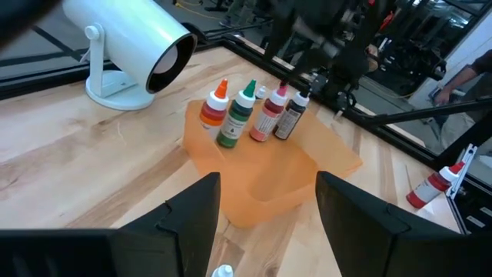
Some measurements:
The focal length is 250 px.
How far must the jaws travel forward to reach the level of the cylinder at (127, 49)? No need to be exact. 24 cm
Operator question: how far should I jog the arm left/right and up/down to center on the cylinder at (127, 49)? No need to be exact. 17 cm to the left, 6 cm up
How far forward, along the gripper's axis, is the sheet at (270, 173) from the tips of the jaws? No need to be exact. 27 cm
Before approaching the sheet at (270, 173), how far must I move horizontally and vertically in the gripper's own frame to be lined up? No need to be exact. 3 cm to the right, 14 cm down
